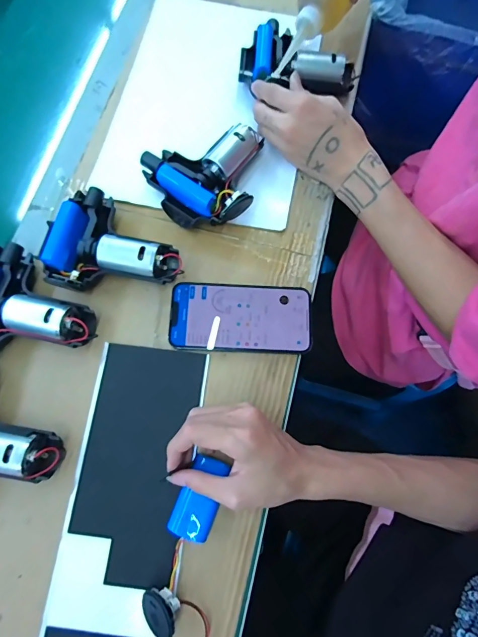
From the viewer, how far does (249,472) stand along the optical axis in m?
0.280

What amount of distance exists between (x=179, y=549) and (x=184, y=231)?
0.314 metres

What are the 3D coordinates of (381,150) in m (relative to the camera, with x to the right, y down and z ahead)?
(0.274, -0.324, 0.696)

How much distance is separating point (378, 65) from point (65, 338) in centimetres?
58.0

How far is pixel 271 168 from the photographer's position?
0.431 metres

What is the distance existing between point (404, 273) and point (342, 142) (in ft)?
0.500

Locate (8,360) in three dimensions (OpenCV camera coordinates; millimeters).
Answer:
(-235, 42, 369)

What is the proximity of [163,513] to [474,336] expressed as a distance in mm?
324

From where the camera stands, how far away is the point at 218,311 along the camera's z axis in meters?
0.371

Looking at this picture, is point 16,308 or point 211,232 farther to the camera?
point 211,232

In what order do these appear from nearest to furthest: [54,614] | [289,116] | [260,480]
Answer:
[260,480]
[54,614]
[289,116]

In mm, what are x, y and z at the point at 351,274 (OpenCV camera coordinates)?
(164, -64, 525)

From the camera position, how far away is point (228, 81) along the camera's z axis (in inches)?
19.20

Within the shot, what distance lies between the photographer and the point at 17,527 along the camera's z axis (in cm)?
32.8

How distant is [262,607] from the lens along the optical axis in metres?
0.438

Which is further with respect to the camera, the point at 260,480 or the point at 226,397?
the point at 226,397

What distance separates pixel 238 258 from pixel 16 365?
0.834 feet

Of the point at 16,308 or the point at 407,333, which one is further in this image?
the point at 407,333

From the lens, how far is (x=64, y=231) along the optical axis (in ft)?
1.204

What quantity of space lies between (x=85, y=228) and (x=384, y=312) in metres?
0.392

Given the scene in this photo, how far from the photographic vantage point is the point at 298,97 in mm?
363

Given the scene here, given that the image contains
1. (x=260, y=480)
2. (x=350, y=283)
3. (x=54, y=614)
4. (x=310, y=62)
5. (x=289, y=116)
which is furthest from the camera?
(x=350, y=283)

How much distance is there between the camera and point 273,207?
1.361 feet
